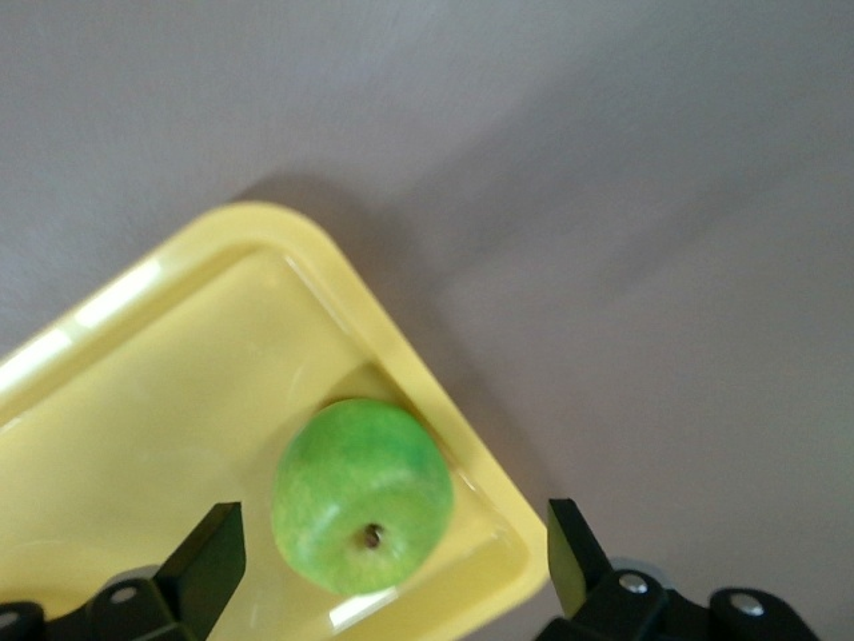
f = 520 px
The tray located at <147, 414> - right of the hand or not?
no

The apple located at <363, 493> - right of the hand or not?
no

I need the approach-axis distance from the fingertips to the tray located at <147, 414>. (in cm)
8.7

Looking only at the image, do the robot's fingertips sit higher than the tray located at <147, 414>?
no

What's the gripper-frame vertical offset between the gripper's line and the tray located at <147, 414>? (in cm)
0.5 up

